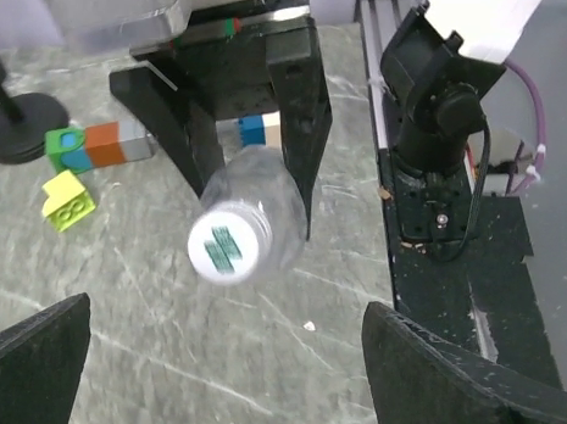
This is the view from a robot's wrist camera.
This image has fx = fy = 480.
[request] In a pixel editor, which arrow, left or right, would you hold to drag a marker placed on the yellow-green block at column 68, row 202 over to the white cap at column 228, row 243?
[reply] right
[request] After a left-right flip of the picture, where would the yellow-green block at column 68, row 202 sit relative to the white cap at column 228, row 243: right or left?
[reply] right
